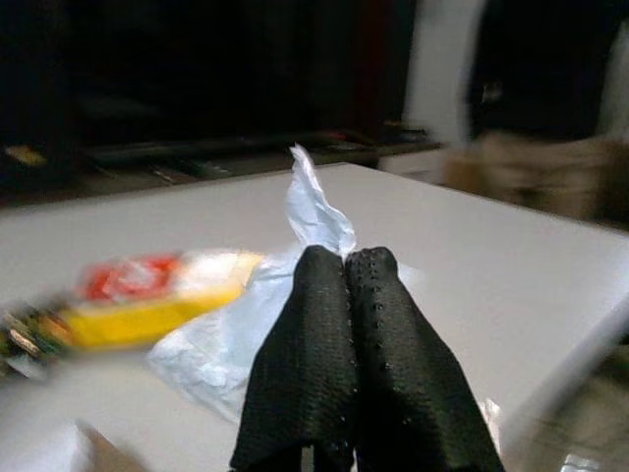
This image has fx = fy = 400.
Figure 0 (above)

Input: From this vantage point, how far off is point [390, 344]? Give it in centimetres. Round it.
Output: 6 cm.
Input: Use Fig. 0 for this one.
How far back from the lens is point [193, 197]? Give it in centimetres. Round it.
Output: 80 cm.
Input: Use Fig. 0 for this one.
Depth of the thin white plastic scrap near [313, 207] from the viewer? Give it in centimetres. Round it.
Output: 13 cm.
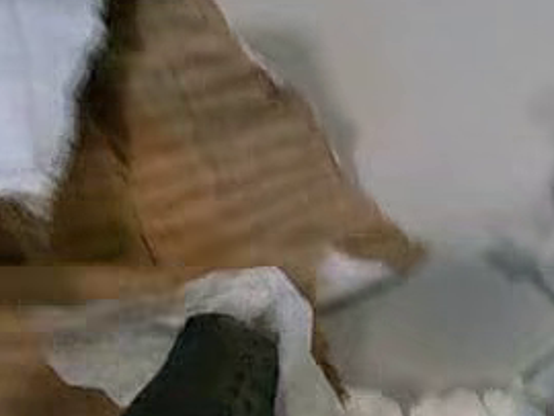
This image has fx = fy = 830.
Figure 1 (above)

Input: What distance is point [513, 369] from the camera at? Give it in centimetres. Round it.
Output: 11 cm.
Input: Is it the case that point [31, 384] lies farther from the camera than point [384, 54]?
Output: Nope.
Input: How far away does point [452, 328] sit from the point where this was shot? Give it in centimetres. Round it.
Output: 12 cm.
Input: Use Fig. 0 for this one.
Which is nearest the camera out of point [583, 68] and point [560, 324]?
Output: Point [560, 324].
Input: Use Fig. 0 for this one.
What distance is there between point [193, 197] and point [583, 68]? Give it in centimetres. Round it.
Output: 90 cm.
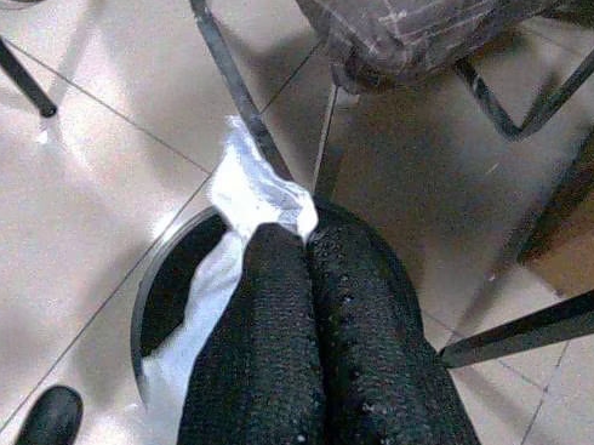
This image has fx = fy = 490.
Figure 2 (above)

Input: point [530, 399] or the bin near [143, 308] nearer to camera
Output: The bin near [143, 308].
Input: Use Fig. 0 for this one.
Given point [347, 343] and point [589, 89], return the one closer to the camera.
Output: Point [347, 343].
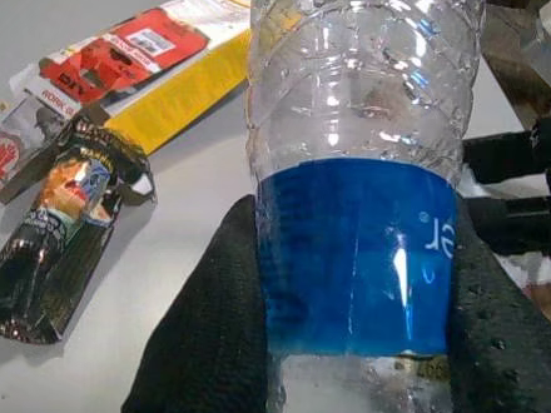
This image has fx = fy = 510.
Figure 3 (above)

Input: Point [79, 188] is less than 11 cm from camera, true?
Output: Nope.
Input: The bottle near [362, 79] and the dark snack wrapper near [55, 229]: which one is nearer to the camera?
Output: The bottle.
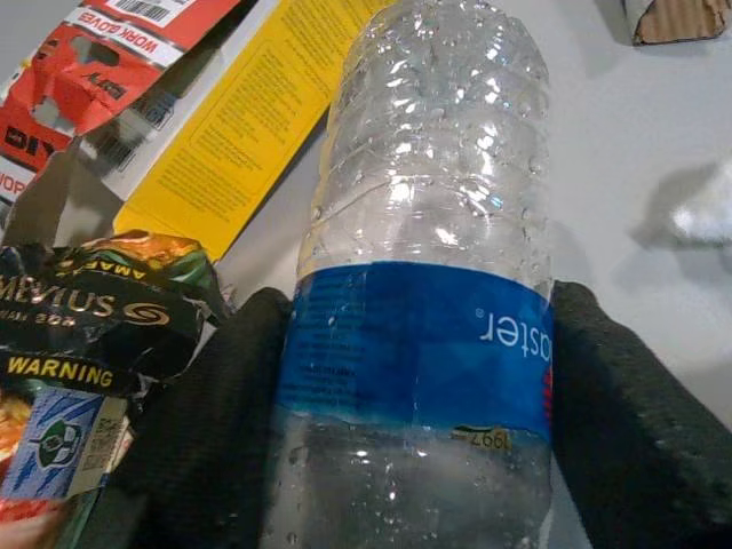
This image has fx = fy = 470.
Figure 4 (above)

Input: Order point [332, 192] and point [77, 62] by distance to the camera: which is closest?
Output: Point [332, 192].
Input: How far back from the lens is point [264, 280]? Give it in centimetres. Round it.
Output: 14 cm.
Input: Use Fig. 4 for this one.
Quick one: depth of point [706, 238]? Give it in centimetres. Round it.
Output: 11 cm.
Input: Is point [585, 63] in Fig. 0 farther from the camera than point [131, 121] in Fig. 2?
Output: Yep.
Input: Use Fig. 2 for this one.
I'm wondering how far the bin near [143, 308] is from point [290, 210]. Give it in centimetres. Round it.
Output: 32 cm.
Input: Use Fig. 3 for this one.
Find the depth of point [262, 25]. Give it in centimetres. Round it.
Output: 10 cm.
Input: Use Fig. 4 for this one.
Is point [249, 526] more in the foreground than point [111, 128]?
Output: Yep.
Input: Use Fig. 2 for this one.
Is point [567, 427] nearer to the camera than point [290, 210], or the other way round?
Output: Point [290, 210].
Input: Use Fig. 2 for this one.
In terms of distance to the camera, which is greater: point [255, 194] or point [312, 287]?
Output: Point [255, 194].
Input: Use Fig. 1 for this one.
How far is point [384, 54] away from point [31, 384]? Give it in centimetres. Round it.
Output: 8 cm.
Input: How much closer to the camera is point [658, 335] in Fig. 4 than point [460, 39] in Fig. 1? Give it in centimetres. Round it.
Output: 4 cm.
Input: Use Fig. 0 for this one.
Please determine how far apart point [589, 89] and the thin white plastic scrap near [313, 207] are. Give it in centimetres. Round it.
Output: 102 cm.
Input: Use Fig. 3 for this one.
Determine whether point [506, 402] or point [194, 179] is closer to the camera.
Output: Point [506, 402].
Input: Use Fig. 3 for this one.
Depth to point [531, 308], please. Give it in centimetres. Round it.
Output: 7 cm.
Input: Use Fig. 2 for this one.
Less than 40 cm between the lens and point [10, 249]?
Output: Nope.
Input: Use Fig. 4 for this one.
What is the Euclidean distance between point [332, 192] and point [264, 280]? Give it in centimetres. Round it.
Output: 6 cm.
